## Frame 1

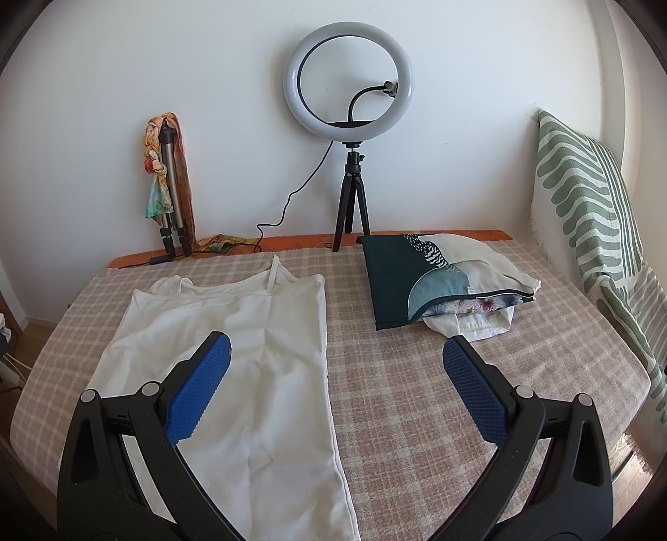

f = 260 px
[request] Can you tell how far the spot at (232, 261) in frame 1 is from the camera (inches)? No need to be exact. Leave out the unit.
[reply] 20
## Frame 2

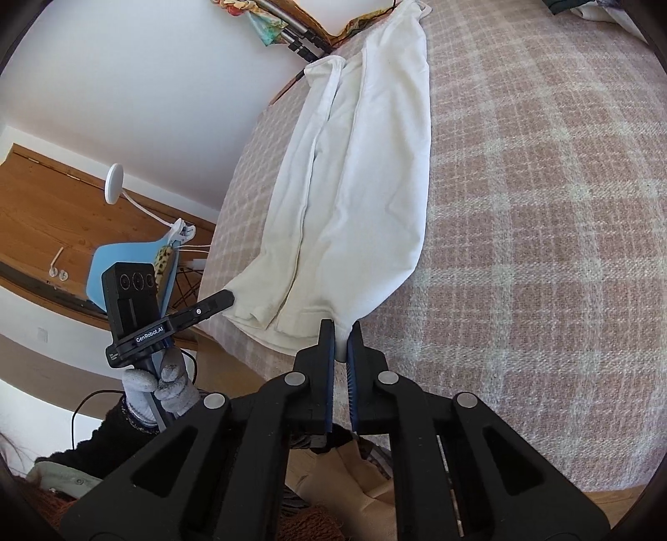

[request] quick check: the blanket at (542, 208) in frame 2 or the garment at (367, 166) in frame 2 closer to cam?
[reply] blanket
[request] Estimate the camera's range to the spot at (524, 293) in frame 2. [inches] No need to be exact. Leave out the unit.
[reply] 4
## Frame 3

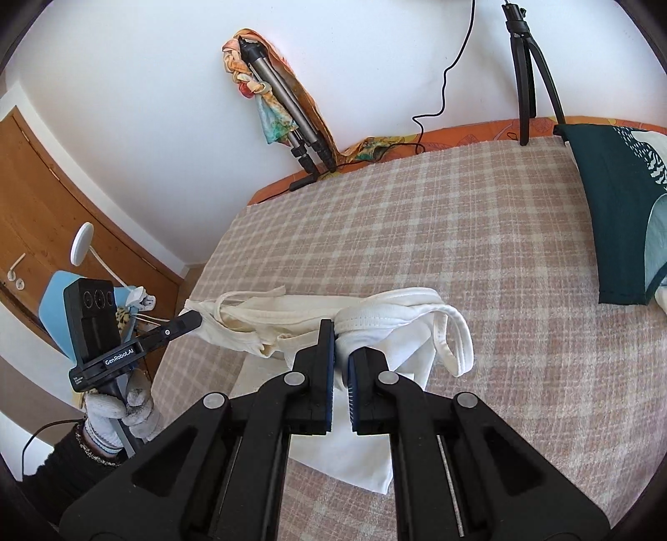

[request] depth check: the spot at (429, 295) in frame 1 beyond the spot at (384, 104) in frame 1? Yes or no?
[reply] No.
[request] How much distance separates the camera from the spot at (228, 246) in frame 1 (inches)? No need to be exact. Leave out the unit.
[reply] 22
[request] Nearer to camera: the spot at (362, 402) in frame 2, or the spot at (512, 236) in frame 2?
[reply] spot at (362, 402) in frame 2
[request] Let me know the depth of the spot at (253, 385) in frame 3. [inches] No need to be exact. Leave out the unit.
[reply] 10
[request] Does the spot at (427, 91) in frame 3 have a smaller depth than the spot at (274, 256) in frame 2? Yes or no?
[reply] No.
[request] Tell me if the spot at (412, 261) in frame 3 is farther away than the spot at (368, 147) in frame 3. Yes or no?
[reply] No.
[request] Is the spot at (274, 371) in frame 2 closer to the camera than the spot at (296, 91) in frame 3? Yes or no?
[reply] Yes.
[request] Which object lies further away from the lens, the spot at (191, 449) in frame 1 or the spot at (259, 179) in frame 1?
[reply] spot at (259, 179) in frame 1
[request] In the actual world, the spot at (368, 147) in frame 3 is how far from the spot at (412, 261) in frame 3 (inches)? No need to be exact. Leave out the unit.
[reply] 11
